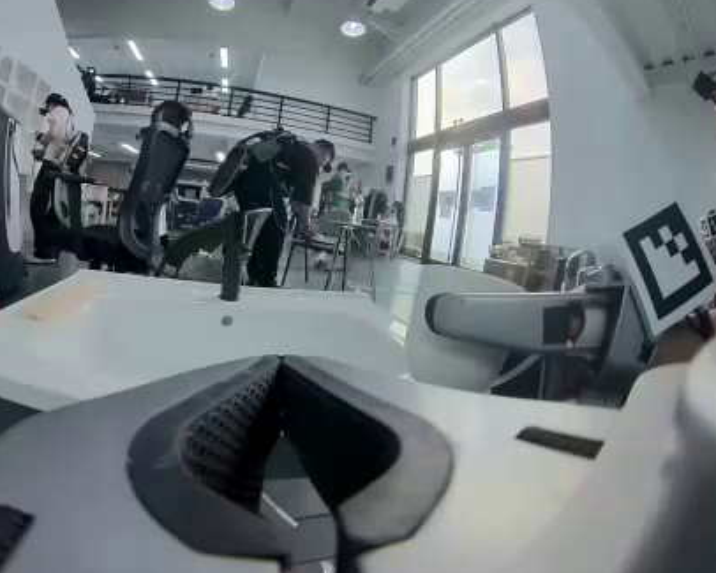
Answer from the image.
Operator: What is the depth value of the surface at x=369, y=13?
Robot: About 3912mm.
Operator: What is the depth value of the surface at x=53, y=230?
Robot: About 668mm.
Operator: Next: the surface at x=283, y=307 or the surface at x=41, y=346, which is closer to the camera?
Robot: The surface at x=41, y=346.
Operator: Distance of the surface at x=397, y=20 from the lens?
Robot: About 4141mm.
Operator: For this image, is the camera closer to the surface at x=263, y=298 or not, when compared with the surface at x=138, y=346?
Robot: No.
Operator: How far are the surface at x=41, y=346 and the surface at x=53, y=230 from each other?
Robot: About 1114mm.
